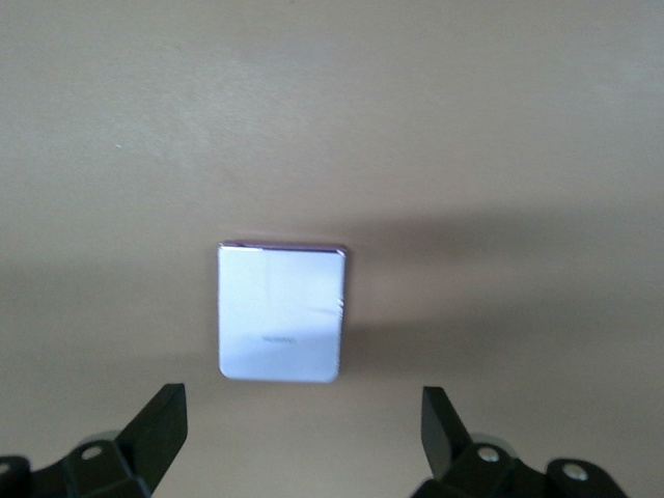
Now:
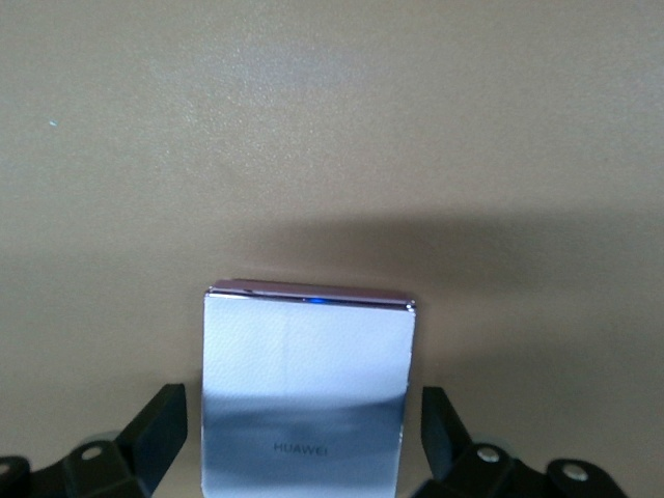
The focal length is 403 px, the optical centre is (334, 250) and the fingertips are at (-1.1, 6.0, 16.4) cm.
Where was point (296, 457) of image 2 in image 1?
[277, 347]
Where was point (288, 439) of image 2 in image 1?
[272, 335]
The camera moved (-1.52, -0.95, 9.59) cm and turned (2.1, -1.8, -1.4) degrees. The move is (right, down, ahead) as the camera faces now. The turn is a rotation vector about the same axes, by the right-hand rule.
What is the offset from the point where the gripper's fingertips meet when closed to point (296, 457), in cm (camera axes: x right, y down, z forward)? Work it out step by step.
Match in image 1: (277, 347)
Lens distortion: small
Corrected for the turn = (277, 347) rotated by (-2.1, 1.8, 1.4) degrees = (287, 361)
Parallax in y = 361 - 457 = -96 px
Pixels from centre = 361 - 250 = 111 px
Depth = (focal length * move down - pixels from centre * move ahead) / parallax = (403 * (-0.95) - 111 * 9.59) / (-96) = (-382.85 - 1064.49) / (-96) = -1447.34 / (-96) = 15.1 cm
Right of the camera = (x - centre x) * depth / focal length = (296 - 334) * 15.1 / 403 = -1.4 cm
Down from the camera = (y - centre y) * depth / focal length = (457 - 250) * 15.1 / 403 = 7.8 cm
From the fingertips = (right, down, depth) - fingertips = (-1.4, 7.8, 15.1) - (-1.1, 6.0, 16.4) = (-0.3, 1.8, -1.3) cm
Between the fingers? maybe
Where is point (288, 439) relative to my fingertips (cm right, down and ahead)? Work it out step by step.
Match in image 1: (272, 335)
Lens distortion: small
Corrected for the turn = (272, 335) rotated by (-2.1, 1.8, 1.4) degrees = (282, 349)
Parallax in y = 349 - 439 = -90 px
Pixels from centre = 349 - 250 = 99 px
Depth = (focal length * move down - pixels from centre * move ahead) / parallax = (403 * (-0.95) - 99 * 9.59) / (-90) = (-382.85 - 949.41) / (-90) = -1332.26 / (-90) = 14.8 cm
Right of the camera = (x - centre x) * depth / focal length = (288 - 334) * 14.8 / 403 = -1.7 cm
Down from the camera = (y - centre y) * depth / focal length = (439 - 250) * 14.8 / 403 = 6.9 cm
From the fingertips = (right, down, depth) - fingertips = (-1.7, 6.9, 14.8) - (-1.1, 6.0, 16.4) = (-0.6, 0.9, -1.6) cm
Between the fingers? yes
